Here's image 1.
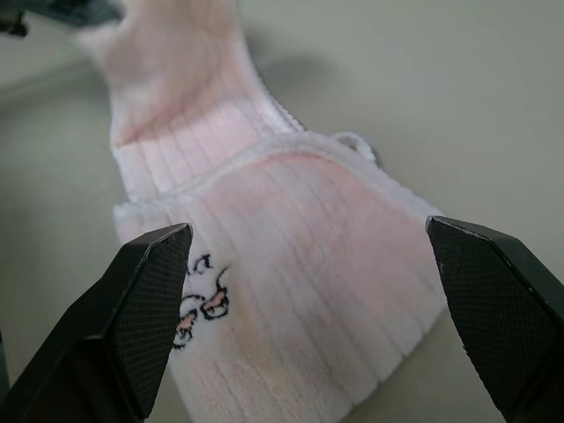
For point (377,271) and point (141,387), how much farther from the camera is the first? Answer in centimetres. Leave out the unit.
8.9
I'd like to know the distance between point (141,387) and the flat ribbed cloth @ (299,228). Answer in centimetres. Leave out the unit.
11.5
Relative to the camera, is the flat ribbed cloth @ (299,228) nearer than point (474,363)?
no
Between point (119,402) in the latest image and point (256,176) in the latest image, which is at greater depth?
point (256,176) in the latest image
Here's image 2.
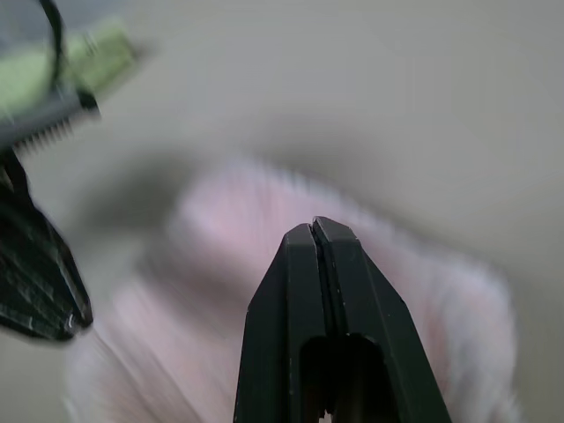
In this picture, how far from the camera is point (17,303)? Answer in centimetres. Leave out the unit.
9.0
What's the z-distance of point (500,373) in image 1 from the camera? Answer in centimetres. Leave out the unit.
7.0
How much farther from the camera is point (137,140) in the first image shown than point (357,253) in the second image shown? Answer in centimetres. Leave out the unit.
17.5
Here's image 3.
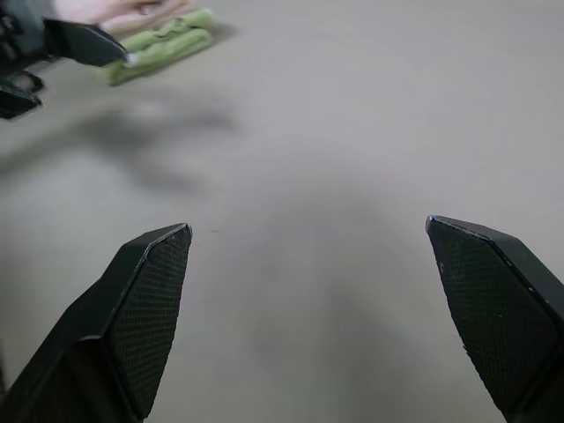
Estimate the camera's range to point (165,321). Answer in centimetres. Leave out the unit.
8.0
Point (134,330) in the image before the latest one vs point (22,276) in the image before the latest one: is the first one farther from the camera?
yes
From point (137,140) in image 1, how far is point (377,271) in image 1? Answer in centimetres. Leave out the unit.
18.9
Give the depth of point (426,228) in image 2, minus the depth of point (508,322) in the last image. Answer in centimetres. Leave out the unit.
8.4
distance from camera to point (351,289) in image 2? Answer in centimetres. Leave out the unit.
6.4
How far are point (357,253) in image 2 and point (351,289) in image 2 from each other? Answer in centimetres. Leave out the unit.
1.1
